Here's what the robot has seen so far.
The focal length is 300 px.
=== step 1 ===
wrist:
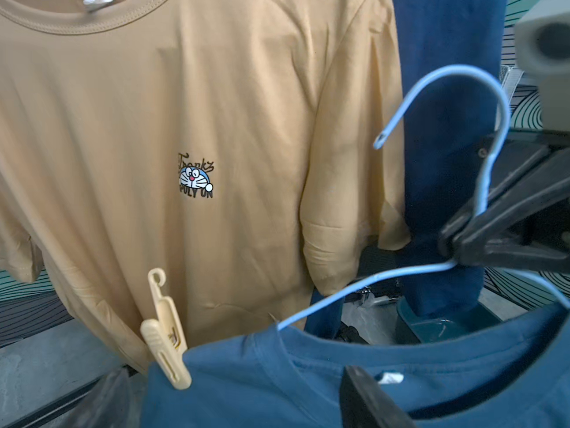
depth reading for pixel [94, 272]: 32.5 cm
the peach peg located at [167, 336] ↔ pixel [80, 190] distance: 18.3 cm
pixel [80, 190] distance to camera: 27.0 cm
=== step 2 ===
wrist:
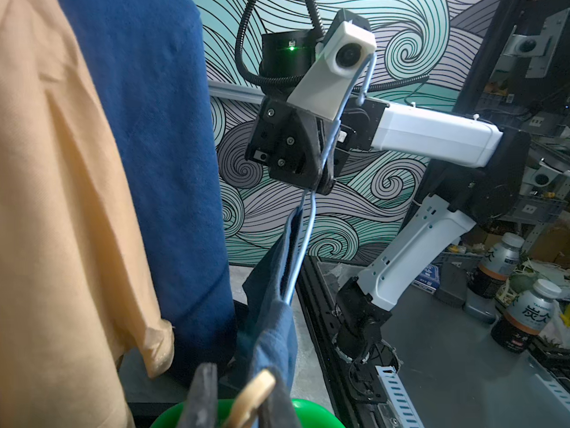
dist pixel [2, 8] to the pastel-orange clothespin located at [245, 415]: 11.7 cm
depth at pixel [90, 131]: 10.1 cm
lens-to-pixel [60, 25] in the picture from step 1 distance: 20.9 cm
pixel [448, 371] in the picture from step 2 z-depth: 67.7 cm
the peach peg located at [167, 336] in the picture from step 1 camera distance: 18.7 cm
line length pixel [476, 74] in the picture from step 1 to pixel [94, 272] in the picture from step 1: 39.6 cm
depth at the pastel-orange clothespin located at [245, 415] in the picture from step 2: 7.2 cm
